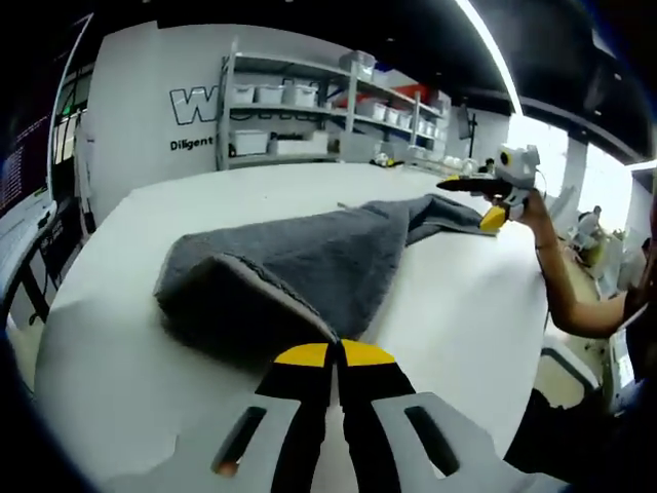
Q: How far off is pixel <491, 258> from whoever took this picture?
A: 0.321 meters, roughly.
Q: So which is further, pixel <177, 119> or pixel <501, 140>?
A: I'd go with pixel <501, 140>.
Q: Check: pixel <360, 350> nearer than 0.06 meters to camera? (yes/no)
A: no
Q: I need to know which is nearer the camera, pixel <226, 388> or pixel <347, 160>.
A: It looks like pixel <226, 388> is nearer.
